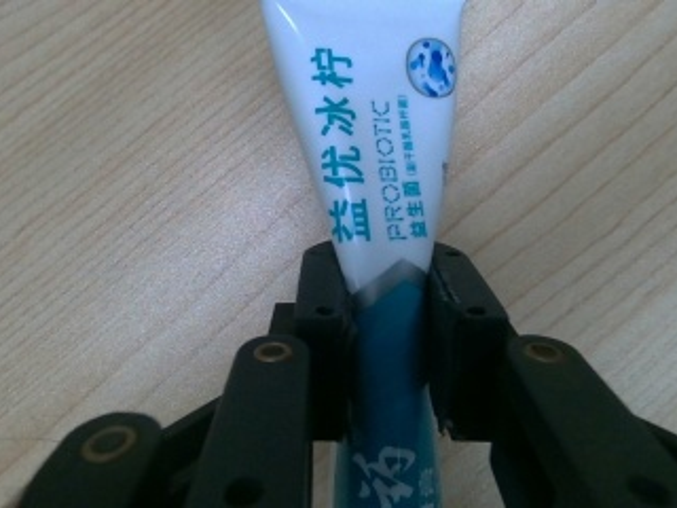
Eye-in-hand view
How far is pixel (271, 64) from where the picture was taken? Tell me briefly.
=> 11.6 cm or so.
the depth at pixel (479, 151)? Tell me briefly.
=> Somewhere near 11.5 cm.
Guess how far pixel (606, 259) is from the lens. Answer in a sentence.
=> Its depth is about 11.5 cm.
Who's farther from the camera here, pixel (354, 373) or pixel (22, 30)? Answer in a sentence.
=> Pixel (22, 30) is deeper.
